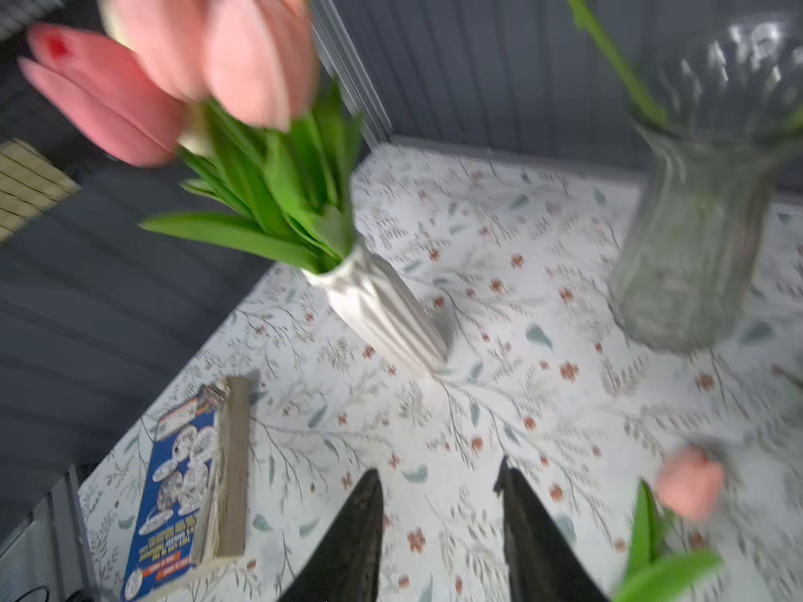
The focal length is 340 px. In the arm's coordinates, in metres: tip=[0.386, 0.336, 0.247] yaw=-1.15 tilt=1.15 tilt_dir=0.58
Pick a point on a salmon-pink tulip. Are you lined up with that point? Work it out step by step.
Salmon-pink tulip: at (261, 53)
Going straight down, the gripper lands at: (542, 546)
Offset right in the image ≈ -0.031 m
Offset up in the image ≈ 0.096 m
Image right, in the arm's axes = (cos(yaw), sin(yaw)) = (cos(-1.15), sin(-1.15)) = (0.408, -0.913)
Image up, in the arm's axes = (-sin(yaw), cos(yaw)) = (0.913, 0.408)
Move = offset right · image right + offset up · image up = -0.031 · (0.408, -0.913) + 0.096 · (0.913, 0.408) = (0.075, 0.067) m
Goal = tip + move = (0.386, 0.336) + (0.075, 0.067) = (0.461, 0.403) m
Length of the move = √(0.075² + 0.067²) = 0.101 m
Lined up (within 0.02 m)? 0.101 ≥ 0.02, so no
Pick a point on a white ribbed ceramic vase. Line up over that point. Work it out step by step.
White ribbed ceramic vase: at (368, 295)
Going straight down, the gripper lands at: (542, 546)
Offset right in the image ≈ -0.091 m
Offset up in the image ≈ 0.140 m
Image right, in the arm's axes = (cos(yaw), sin(yaw)) = (cos(-1.15), sin(-1.15)) = (0.408, -0.913)
Image up, in the arm's axes = (-sin(yaw), cos(yaw)) = (0.913, 0.408)
Move = offset right · image right + offset up · image up = -0.091 · (0.408, -0.913) + 0.140 · (0.913, 0.408) = (0.091, 0.140) m
Goal = tip + move = (0.386, 0.336) + (0.091, 0.140) = (0.477, 0.476) m
Length of the move = √(0.091² + 0.140²) = 0.167 m
Already lined up (within 0.02 m)? 0.167 ≥ 0.02, so no
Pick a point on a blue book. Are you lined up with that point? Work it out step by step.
Blue book: at (191, 519)
Going straight down, the gripper lands at: (542, 546)
Offset right in the image ≈ -0.355 m
Offset up in the image ≈ 0.022 m
Image right, in the arm's axes = (cos(yaw), sin(yaw)) = (cos(-1.15), sin(-1.15)) = (0.408, -0.913)
Image up, in the arm's axes = (-sin(yaw), cos(yaw)) = (0.913, 0.408)
Move = offset right · image right + offset up · image up = -0.355 · (0.408, -0.913) + 0.022 · (0.913, 0.408) = (-0.125, 0.333) m
Goal = tip + move = (0.386, 0.336) + (-0.125, 0.333) = (0.261, 0.669) m
Length of the move = √((-0.125)² + 0.333²) = 0.356 m
Lined up (within 0.02 m)? 0.356 ≥ 0.02, so no
